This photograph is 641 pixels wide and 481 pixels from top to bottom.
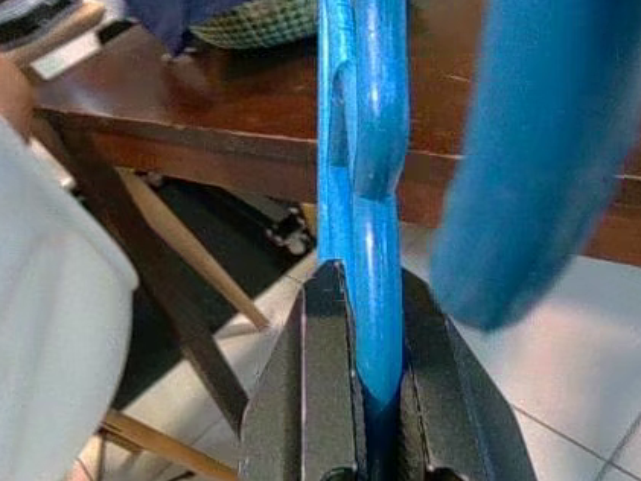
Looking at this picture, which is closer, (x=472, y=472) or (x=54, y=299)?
(x=472, y=472)

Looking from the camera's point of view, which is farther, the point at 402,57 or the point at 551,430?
the point at 551,430

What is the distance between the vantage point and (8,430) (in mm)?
540

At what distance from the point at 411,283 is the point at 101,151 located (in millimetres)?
535

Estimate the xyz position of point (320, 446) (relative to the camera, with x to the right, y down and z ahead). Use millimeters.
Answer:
(0, 22, 67)

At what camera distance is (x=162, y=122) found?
465 millimetres

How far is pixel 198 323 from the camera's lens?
882 millimetres

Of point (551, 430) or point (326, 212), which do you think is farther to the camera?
point (551, 430)

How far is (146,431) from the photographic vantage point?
78.2cm

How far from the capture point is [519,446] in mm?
73

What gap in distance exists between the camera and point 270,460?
69 mm

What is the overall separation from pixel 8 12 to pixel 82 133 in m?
0.367

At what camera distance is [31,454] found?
22.07 inches

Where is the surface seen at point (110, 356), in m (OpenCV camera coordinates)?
(-0.221, 0.121, 0.649)

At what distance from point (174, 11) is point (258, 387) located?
0.413m

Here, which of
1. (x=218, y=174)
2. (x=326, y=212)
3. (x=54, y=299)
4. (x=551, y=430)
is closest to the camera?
(x=326, y=212)

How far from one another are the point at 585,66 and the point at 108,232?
0.740m

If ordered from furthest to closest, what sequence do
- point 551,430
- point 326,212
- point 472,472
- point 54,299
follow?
point 551,430, point 54,299, point 326,212, point 472,472

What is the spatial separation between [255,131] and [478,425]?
1.128 ft

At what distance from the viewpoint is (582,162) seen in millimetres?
68

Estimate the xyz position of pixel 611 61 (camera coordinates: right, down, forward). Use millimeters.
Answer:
(30, -19, 63)

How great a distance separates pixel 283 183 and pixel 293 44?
6.58 inches

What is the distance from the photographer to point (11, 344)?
535 millimetres
